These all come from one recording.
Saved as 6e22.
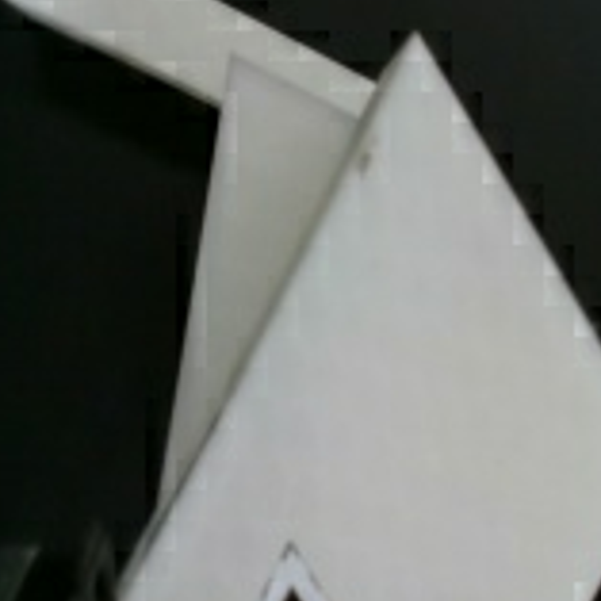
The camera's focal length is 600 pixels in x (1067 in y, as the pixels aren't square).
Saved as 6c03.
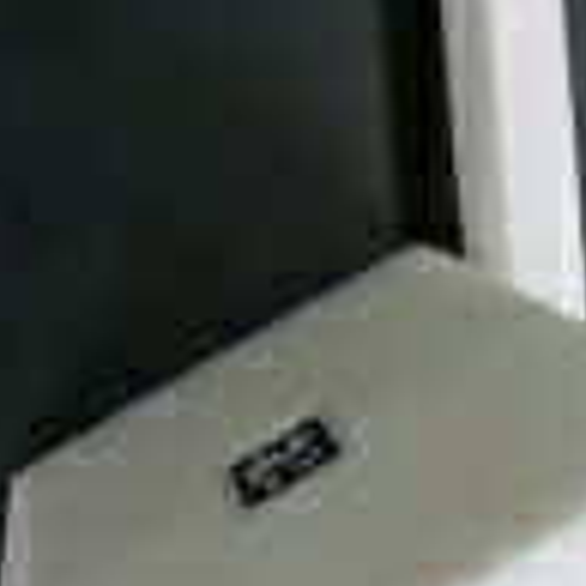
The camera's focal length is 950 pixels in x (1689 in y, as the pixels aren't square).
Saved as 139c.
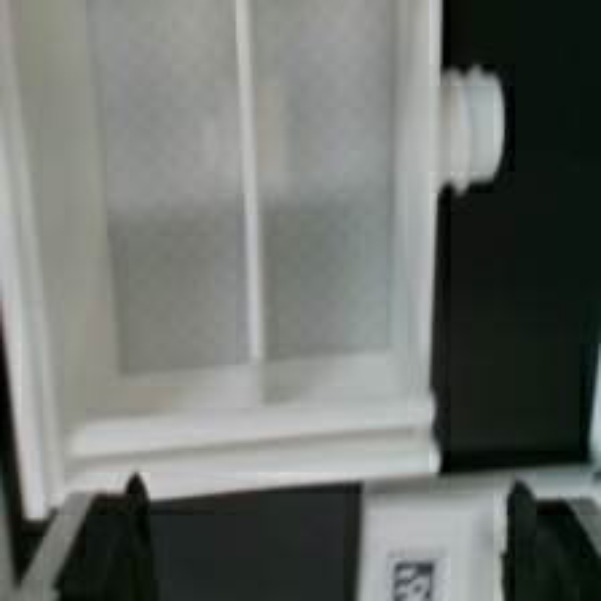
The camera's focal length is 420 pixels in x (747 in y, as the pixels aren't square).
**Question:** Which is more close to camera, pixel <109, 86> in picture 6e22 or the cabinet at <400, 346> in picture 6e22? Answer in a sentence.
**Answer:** Looking at pixel <109, 86> in picture 6e22 and the cabinet at <400, 346> in picture 6e22, what sits nearer the lens is the cabinet at <400, 346> in picture 6e22.

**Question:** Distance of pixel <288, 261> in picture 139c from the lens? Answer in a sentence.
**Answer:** Pixel <288, 261> in picture 139c appears at a camera distance of 19.0 cm.

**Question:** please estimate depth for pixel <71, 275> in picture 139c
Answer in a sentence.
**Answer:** The distance from the camera to pixel <71, 275> in picture 139c is 14.8 cm.

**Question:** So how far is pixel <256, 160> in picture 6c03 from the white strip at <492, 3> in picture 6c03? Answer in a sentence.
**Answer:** The real-world distance between pixel <256, 160> in picture 6c03 and the white strip at <492, 3> in picture 6c03 is approximately 6.7 cm.

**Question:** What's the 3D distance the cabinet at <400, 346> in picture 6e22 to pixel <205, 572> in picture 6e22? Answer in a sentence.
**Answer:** The distance from the cabinet at <400, 346> in picture 6e22 to pixel <205, 572> in picture 6e22 is 3.6 cm.

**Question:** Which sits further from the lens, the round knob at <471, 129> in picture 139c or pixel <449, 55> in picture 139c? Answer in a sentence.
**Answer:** Of pixel <449, 55> in picture 139c and the round knob at <471, 129> in picture 139c, the more distant from the viewpoint is pixel <449, 55> in picture 139c.

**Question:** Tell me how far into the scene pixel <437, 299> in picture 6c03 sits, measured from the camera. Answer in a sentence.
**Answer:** Pixel <437, 299> in picture 6c03 lies at roughly 23.5 cm from the camera.

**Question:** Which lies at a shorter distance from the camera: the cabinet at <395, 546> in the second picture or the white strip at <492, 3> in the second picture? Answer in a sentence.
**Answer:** Looking at the cabinet at <395, 546> in the second picture and the white strip at <492, 3> in the second picture, the camera sits closer to the cabinet.

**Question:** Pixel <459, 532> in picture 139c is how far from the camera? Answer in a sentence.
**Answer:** Looking through the camera, pixel <459, 532> in picture 139c is about 20.6 cm away.

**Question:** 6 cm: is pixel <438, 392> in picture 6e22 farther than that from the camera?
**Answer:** yes

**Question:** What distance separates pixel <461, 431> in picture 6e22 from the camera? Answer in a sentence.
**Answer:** The camera is separated from pixel <461, 431> in picture 6e22 by 9.5 cm.

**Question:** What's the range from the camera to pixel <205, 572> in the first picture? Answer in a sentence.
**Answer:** The image puts pixel <205, 572> in the first picture at a depth of 9.5 cm.

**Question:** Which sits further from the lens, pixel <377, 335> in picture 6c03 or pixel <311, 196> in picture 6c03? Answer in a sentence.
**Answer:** Out of pixel <311, 196> in picture 6c03 and pixel <377, 335> in picture 6c03, the one further from the camera is pixel <311, 196> in picture 6c03.

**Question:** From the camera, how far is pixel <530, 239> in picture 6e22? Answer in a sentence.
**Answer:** Along the camera's viewing axis, pixel <530, 239> in picture 6e22 is 9.4 cm out.

